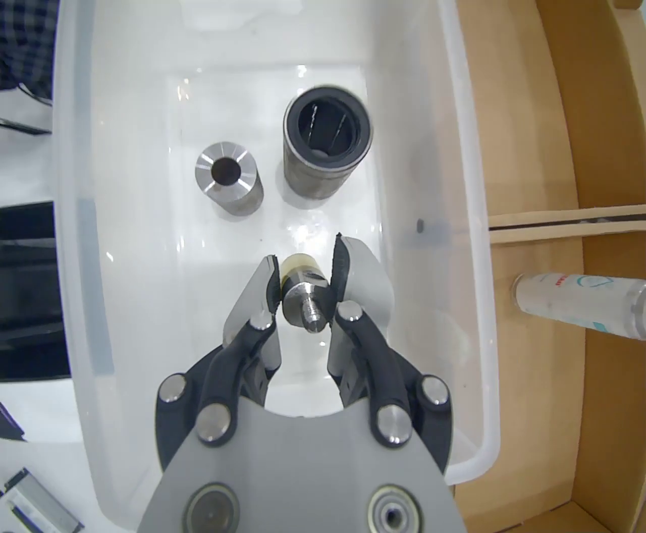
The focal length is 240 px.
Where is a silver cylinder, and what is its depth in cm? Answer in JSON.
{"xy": [227, 174], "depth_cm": 15.3}
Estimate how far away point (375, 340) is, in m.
0.079
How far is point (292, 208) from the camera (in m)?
0.205
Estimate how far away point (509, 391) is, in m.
0.221
